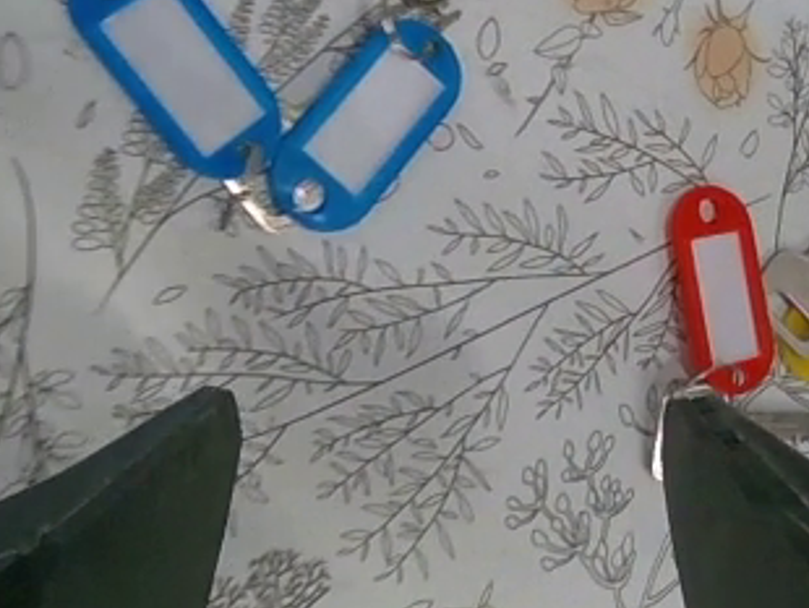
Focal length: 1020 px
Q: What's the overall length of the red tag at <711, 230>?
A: around 49mm
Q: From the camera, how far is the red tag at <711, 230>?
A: around 235mm
